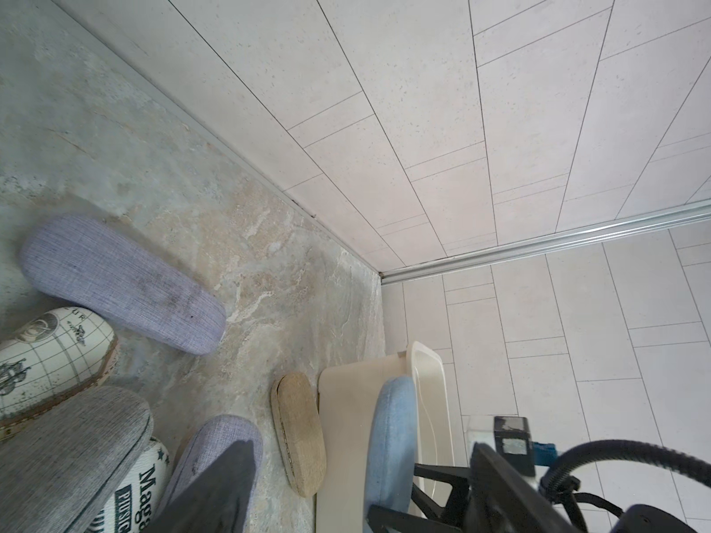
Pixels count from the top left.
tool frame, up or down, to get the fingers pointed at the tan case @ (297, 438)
down

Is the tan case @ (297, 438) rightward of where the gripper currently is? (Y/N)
N

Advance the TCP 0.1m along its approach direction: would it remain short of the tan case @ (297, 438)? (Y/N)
Y

